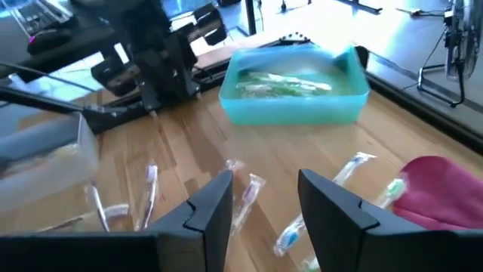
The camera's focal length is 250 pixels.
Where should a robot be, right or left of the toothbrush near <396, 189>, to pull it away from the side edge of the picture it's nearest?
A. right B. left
B
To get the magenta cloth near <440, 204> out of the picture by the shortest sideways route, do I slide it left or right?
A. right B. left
A
